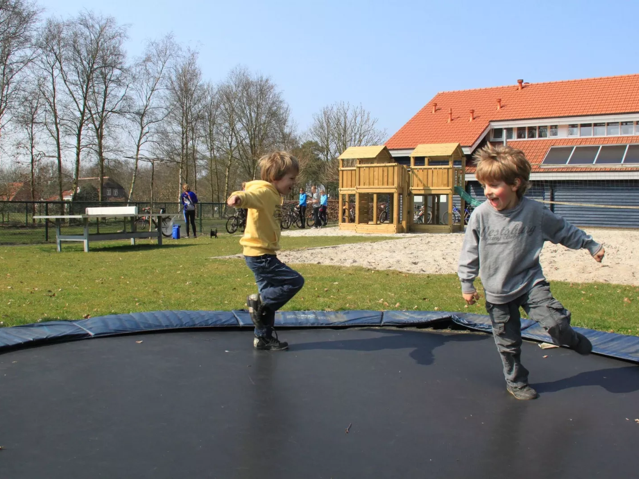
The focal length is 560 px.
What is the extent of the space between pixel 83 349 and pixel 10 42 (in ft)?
53.2

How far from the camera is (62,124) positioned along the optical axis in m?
18.6

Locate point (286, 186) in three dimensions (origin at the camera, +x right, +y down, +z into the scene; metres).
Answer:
(-0.16, -0.27, 2.84)

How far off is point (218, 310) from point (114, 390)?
181cm

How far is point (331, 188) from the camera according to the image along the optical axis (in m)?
29.2

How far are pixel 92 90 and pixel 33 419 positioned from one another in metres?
19.2

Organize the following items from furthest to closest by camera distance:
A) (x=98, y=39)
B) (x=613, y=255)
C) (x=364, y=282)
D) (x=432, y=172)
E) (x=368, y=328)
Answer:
1. (x=98, y=39)
2. (x=432, y=172)
3. (x=613, y=255)
4. (x=364, y=282)
5. (x=368, y=328)

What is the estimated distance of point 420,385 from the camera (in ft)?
7.79

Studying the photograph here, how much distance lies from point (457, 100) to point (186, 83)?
34.3 ft

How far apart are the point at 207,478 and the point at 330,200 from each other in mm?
20273

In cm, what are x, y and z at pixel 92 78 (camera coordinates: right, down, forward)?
(-760, -539, 1888)

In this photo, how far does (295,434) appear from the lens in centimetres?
183

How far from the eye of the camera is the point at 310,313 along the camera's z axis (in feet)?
12.2

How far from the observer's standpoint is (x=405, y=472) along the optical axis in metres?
1.55

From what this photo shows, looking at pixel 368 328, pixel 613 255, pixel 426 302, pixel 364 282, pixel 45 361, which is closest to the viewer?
pixel 45 361

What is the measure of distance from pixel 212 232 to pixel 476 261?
35.1 ft

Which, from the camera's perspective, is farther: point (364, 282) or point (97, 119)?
point (97, 119)

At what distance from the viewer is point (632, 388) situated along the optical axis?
7.76ft

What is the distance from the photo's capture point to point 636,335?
338cm

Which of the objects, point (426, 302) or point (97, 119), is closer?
point (426, 302)

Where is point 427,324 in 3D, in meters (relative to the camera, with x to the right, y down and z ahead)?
(0.68, 0.53, 3.51)

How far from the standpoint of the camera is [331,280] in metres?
5.86

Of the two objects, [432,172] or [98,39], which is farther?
[98,39]
